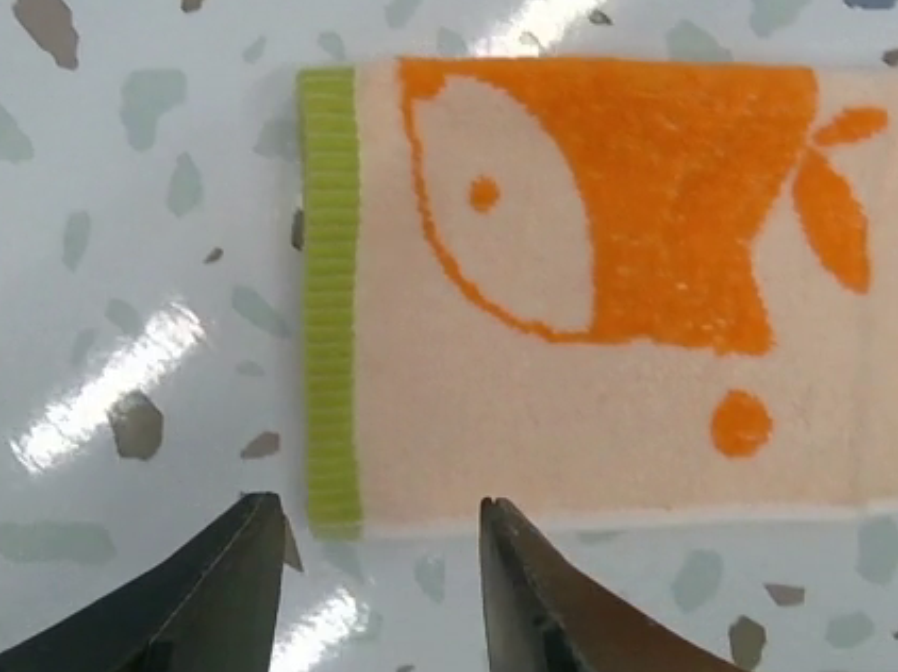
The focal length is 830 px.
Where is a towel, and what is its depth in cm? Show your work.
Position in the image: (616, 288)
Endpoints: (694, 64), (704, 513)
Size in pixels = sqrt((704 - 694)^2 + (513 - 64)^2) = 449 px
Actual size: about 12.4 cm
Depth = focal length * actual size / size in pixels = 830 * 12.4 / 449 = 22.9 cm
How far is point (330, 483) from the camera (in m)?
0.22
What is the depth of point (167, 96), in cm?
20.6
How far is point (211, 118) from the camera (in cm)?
20.8
